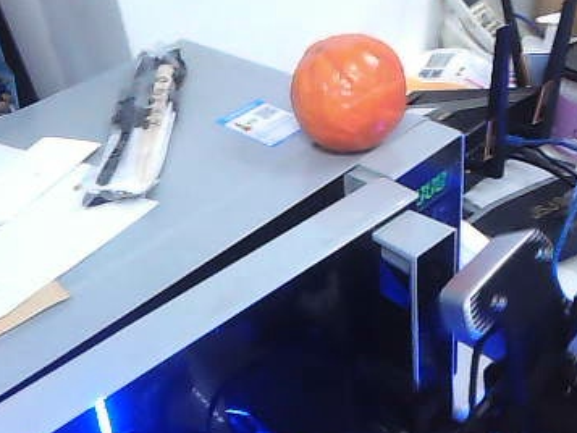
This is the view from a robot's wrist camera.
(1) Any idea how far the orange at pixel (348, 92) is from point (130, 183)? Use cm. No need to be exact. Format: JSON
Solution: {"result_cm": 15}
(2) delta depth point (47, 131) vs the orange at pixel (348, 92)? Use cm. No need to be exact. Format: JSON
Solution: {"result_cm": 12}
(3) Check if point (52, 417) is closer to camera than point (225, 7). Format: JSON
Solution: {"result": true}
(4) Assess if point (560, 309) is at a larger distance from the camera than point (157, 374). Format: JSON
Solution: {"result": true}
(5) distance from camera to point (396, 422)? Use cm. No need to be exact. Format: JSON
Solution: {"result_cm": 46}
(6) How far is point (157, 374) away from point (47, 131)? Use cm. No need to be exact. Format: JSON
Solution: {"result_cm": 28}
